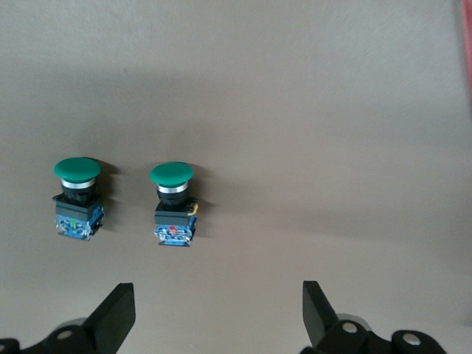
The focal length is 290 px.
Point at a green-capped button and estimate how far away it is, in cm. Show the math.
Location: (169, 175)
Edges: (150, 174), (192, 174)
Size in pixels = 192 - 150 = 42 px
Physical size: about 3.8 cm
Depth = focal length * physical size / size in pixels = 290 * 3.8 / 42 = 26.2 cm
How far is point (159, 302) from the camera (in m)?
0.349
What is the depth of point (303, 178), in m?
0.273
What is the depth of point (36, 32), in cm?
24.1
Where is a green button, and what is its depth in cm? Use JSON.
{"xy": [76, 169], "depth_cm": 26.4}
